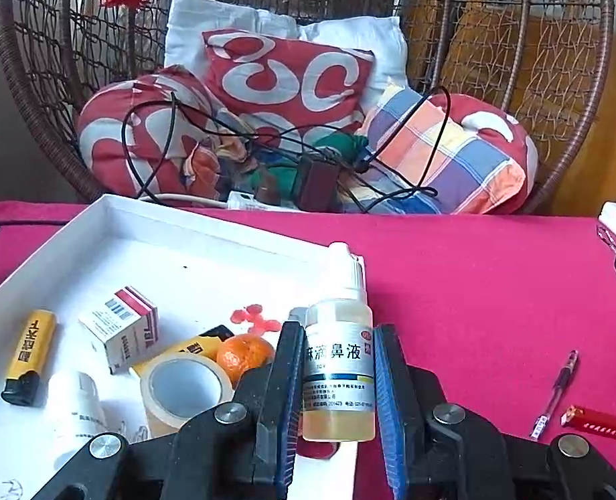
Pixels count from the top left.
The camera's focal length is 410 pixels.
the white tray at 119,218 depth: 36.2 centimetres.
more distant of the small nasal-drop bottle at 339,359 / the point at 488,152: The point at 488,152.
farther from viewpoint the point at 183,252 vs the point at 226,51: The point at 226,51.
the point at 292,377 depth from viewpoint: 9.5 centimetres.
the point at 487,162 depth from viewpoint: 55.1 centimetres.
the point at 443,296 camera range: 38.8 centimetres.
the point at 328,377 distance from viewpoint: 10.5 centimetres.
